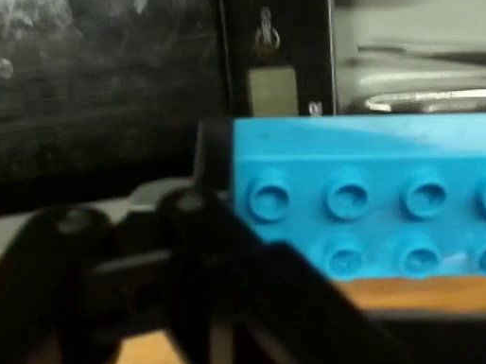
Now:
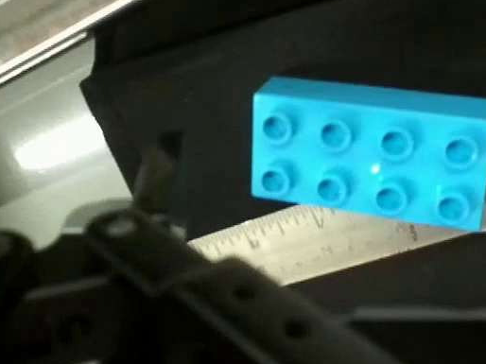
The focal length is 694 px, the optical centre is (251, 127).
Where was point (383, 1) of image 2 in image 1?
out of view
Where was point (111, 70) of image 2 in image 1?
out of view
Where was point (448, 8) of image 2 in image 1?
out of view
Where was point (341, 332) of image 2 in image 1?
on the gripper
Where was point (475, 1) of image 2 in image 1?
out of view
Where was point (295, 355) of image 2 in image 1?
on the gripper
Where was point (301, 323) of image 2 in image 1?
on the gripper
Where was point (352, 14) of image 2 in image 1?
out of view
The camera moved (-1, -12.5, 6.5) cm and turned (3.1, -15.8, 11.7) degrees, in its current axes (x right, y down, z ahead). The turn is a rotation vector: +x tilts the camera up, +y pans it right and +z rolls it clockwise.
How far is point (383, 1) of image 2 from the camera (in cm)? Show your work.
Match in image 1: out of view, so can't triangulate
Estimated depth ≈ 21.0 cm
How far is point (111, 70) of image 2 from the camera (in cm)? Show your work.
Match in image 1: out of view, so can't triangulate
Estimated depth ≈ 25.0 cm
